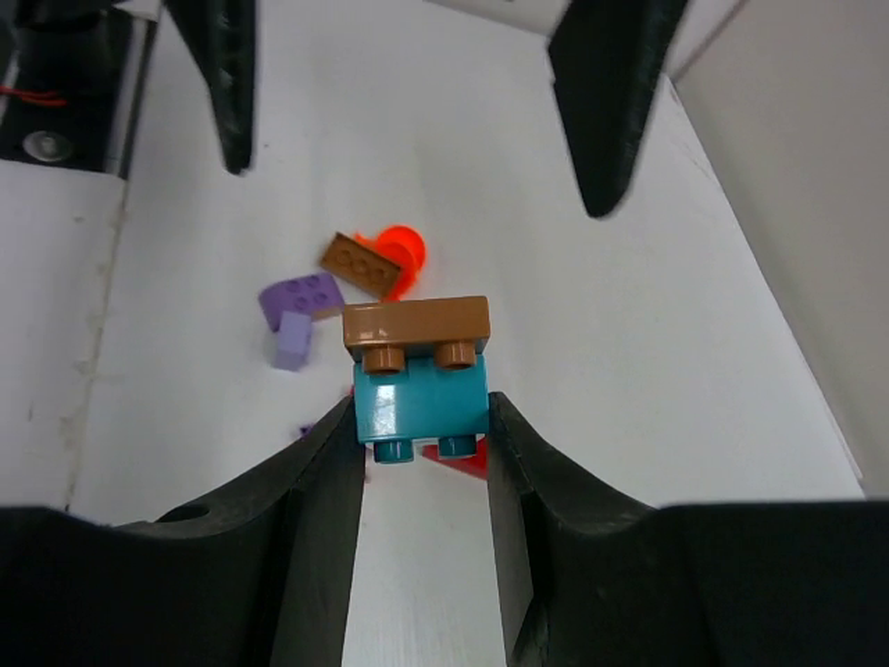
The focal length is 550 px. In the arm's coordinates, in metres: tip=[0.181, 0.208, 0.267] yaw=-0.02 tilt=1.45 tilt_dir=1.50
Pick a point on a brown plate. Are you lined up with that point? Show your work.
Brown plate: at (417, 324)
Going straight down, the gripper lands at: (428, 408)
Gap right in the picture ~ -0.015 m
Gap up in the picture ~ 0.003 m
Picture right, in the arm's axes = (cos(yaw), sin(yaw)) = (cos(-0.02), sin(-0.02)) = (1.000, -0.020)
Picture up, in the arm's axes = (-sin(yaw), cos(yaw)) = (0.020, 1.000)
Move = gap right * picture right + gap up * picture up = -0.015 * (1.000, -0.020) + 0.003 * (0.020, 1.000) = (-0.015, 0.003) m
Target = tip + move = (0.181, 0.208) + (-0.015, 0.003) = (0.166, 0.211) m
Length of the move = sqrt((-0.015)**2 + 0.003**2) = 0.015 m
Lined up (within 0.02 m)? 0.015 < 0.02, so yes
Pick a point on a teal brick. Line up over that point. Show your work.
Teal brick: at (421, 395)
Going straight down, the gripper lands at: (428, 408)
Gap right in the picture ~ -0.008 m
Gap up in the picture ~ -0.005 m, after correcting for the viewing angle (in raw pixels, the point is above the landing spot)
Picture right, in the arm's axes = (cos(yaw), sin(yaw)) = (cos(-0.02), sin(-0.02)) = (1.000, -0.020)
Picture up, in the arm's axes = (-sin(yaw), cos(yaw)) = (0.020, 1.000)
Move = gap right * picture right + gap up * picture up = -0.008 * (1.000, -0.020) + (-0.005) * (0.020, 1.000) = (-0.008, -0.005) m
Target = tip + move = (0.181, 0.208) + (-0.008, -0.005) = (0.173, 0.203) m
Length of the move = sqrt((-0.008)**2 + (-0.005)**2) = 0.009 m
Already lined up (within 0.02 m)? 0.009 < 0.02, so yes
